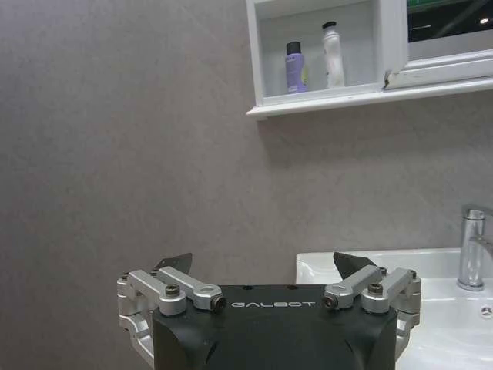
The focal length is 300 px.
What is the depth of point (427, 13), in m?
0.623
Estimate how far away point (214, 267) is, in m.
0.881
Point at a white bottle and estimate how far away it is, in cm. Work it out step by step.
Position in the image: (333, 55)
Opposite edges: (329, 22), (336, 87)
Apparent size = √((336 − 329)² + (87 − 22)²) = 65 px
Physical size ≈ 14.7 cm
Depth = focal length × physical size ÷ apparent size = 300 × 14.7 ÷ 65 = 67.8 cm
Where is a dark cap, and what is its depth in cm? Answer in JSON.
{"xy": [293, 48], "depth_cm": 69.3}
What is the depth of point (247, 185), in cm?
82.5
